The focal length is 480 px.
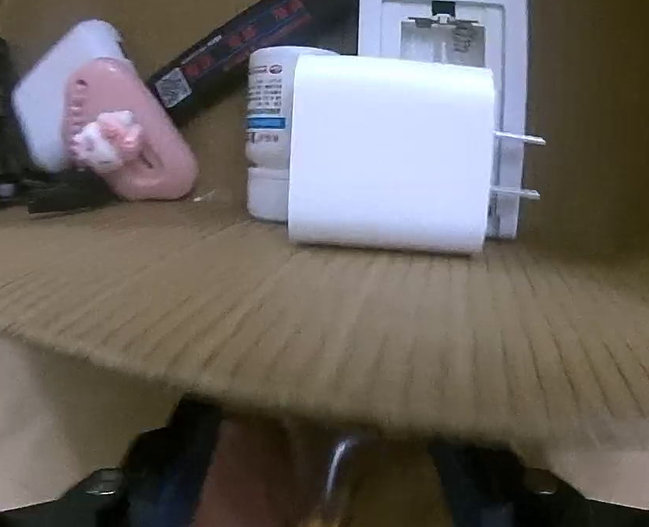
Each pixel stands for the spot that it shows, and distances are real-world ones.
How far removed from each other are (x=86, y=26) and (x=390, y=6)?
0.352 ft

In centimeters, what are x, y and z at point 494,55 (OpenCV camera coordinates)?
(4.3, -5.2, 10.8)

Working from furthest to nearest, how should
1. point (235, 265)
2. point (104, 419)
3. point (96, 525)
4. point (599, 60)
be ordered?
point (104, 419)
point (599, 60)
point (235, 265)
point (96, 525)

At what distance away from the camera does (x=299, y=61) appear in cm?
9.4

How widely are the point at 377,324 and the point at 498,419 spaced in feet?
0.084

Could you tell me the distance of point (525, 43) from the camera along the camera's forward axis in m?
0.104

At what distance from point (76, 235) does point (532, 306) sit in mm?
104

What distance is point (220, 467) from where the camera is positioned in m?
0.130

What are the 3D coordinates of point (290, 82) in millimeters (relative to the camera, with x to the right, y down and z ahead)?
(-9, -46, 117)

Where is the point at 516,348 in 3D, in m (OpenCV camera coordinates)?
(0.026, 0.012, 0.062)

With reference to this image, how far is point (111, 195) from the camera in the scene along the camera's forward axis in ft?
0.476

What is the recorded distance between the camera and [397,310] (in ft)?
0.241

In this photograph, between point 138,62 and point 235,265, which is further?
point 138,62

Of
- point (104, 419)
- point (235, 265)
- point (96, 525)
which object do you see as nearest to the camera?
point (96, 525)

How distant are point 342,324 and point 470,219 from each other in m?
0.042

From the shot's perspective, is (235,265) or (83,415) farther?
(83,415)

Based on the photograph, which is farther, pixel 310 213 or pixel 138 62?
pixel 138 62

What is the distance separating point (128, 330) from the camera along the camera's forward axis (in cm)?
6.3

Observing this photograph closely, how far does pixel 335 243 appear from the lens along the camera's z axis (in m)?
0.104

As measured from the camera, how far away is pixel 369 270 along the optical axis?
0.300ft

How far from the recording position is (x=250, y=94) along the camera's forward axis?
12.4 centimetres

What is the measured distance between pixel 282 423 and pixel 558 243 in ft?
0.305

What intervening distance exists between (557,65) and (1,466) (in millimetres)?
252
